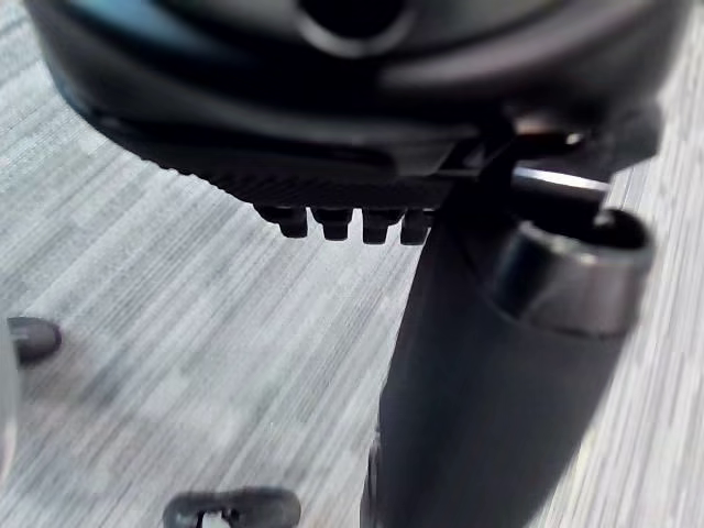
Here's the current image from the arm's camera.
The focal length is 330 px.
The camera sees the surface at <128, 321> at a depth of 47.6 centimeters.
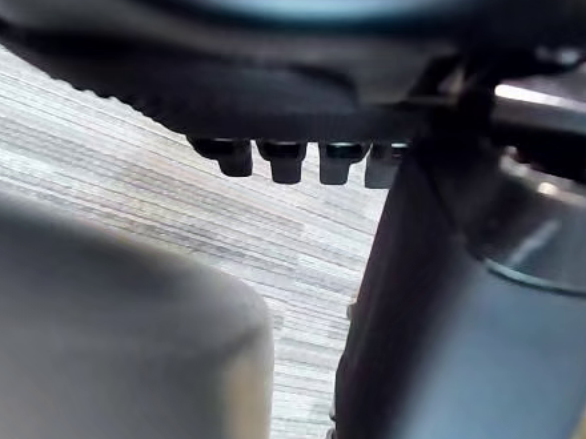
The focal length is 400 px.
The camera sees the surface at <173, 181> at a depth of 48.5 centimeters.
